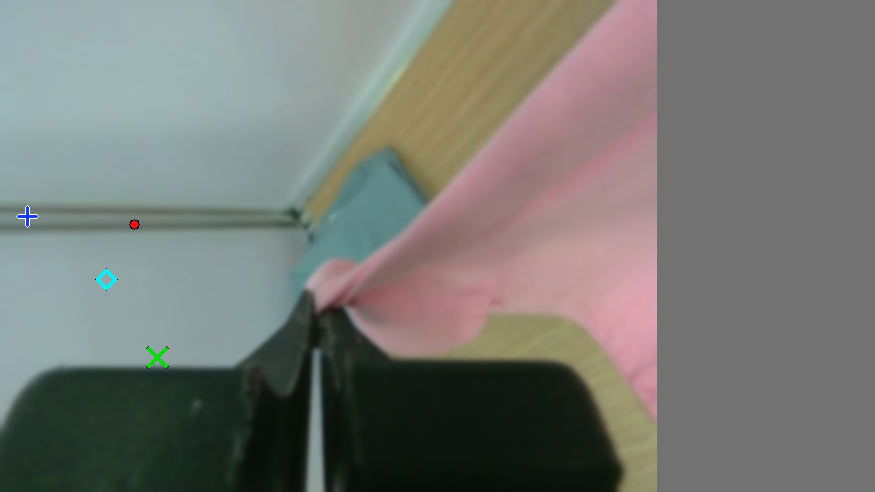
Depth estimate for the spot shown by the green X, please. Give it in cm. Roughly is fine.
47
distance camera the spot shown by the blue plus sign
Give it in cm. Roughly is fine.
47
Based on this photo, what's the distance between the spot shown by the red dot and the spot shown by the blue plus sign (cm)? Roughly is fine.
12
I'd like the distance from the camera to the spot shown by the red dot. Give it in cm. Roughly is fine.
56
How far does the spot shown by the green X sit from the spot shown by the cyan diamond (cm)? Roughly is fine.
12
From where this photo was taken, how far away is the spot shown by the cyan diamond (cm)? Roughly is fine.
49
